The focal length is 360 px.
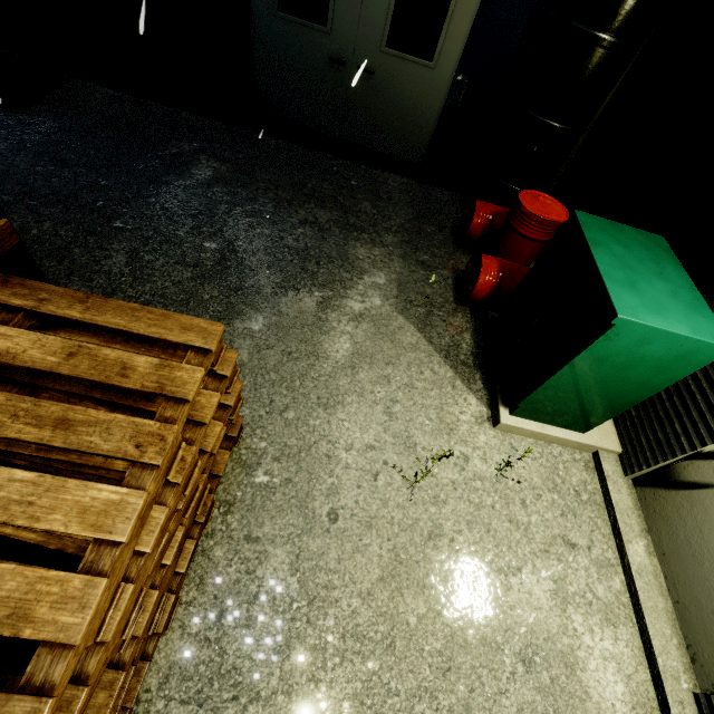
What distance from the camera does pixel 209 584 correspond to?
2.31m

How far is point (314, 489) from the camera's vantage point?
2791 millimetres

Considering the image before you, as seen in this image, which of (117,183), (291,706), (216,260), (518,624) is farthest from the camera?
(117,183)

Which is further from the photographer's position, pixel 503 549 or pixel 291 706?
pixel 503 549

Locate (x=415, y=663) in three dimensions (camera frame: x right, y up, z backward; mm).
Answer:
(378, -1975, -2303)

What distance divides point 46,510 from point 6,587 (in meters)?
0.23

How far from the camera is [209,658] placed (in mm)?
2105

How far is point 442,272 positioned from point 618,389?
252cm

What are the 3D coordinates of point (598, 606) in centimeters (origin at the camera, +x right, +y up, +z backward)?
(186, -192, -275)

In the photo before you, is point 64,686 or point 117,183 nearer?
point 64,686

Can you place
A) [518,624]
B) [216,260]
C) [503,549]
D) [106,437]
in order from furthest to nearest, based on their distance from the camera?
1. [216,260]
2. [503,549]
3. [518,624]
4. [106,437]

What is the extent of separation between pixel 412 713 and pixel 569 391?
2510 millimetres

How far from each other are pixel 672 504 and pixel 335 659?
2.93m

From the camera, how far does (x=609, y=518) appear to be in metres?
3.19

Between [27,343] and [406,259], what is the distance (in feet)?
13.1

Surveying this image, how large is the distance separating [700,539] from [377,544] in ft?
8.05

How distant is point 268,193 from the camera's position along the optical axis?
493 centimetres

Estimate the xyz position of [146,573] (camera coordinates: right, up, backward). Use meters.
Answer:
(-0.91, -0.94, -1.54)

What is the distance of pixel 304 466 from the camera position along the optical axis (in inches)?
113

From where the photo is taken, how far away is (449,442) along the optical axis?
10.8 feet

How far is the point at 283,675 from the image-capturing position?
7.00 ft

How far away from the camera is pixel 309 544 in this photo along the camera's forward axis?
256 cm
